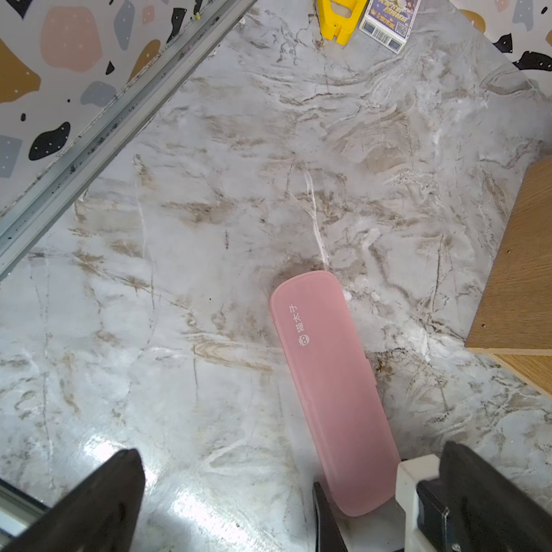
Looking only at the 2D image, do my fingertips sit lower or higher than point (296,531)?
The fingertips are higher in the 2D image.
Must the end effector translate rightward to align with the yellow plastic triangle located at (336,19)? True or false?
True
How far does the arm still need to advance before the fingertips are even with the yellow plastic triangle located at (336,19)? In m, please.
Something like 0.394 m.
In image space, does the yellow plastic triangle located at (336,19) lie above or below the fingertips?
The yellow plastic triangle located at (336,19) appears above the fingertips in the picture.
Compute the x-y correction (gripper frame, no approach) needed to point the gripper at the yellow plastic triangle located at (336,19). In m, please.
The gripper should go 0.052 m right and 0.186 m up.
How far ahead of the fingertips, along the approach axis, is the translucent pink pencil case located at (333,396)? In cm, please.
Roughly 15.4 cm.
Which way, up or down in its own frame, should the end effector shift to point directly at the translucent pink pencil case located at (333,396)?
You'd move down.
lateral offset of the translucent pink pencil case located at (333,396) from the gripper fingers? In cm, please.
That's 3.9 cm right.
